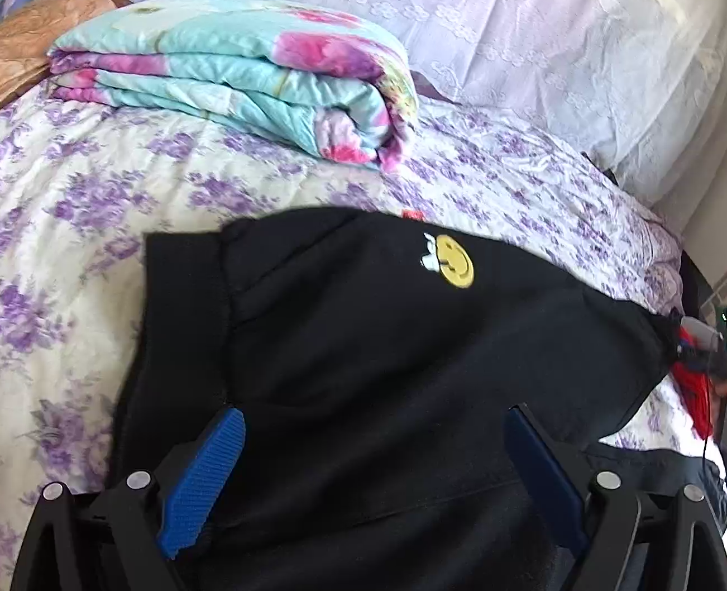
The distance from the camera to the folded turquoise floral blanket at (242, 73) is 25.7 cm.
The depth of the spot at pixel (178, 433) is 11.0 cm.
The estimated depth of the spot at pixel (181, 377) from the camera is 12.4 cm.
Ranking the spot at pixel (328, 377) and the spot at pixel (125, 418) by depth, the farther comes out as the spot at pixel (328, 377).
Seen from the camera, the spot at pixel (631, 227) lies at a depth of 66.8 cm.
From the spot at pixel (328, 377) to the spot at pixel (631, 227) it is 89.8 cm.
From the lens, the spot at pixel (654, 283) is about 68.5 cm away.
